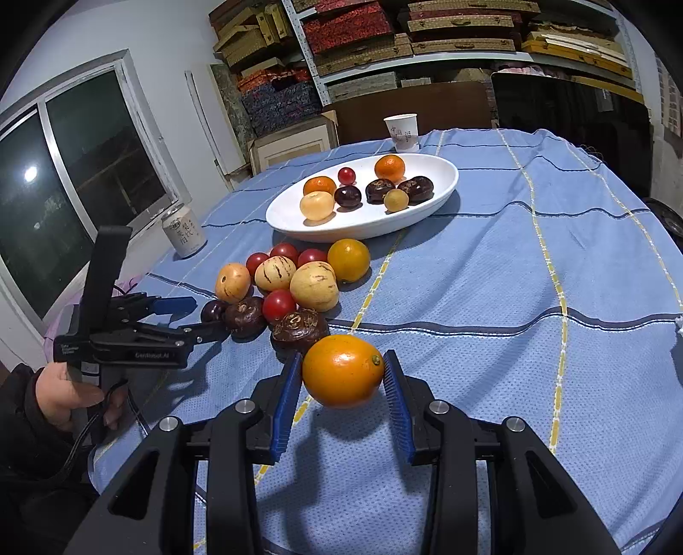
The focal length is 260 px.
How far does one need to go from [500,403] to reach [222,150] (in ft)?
5.991

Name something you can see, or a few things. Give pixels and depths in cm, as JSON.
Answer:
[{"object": "white dish", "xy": [431, 200], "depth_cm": 22.9}, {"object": "can", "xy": [183, 231], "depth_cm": 39.4}]

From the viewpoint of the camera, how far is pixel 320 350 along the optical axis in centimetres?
11.7

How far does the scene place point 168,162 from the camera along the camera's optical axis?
3.713ft

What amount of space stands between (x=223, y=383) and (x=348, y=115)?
1464 mm

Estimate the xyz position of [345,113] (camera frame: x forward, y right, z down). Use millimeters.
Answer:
(1213, 15, -978)

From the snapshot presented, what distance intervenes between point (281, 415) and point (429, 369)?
0.329 feet

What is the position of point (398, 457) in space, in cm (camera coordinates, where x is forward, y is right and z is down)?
(11.3, 2.8, 8.5)

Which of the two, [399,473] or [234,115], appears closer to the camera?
[399,473]

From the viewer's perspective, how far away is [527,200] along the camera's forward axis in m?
0.231

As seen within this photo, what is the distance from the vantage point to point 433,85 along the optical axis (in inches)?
37.40

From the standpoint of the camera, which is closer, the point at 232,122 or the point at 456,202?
the point at 456,202

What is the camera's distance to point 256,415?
7.4 cm

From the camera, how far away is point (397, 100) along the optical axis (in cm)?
107.4

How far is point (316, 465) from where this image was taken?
12.1cm

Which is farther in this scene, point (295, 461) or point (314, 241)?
point (314, 241)

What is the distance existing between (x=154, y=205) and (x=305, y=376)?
157.2 centimetres

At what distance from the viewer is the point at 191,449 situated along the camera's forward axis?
61 mm
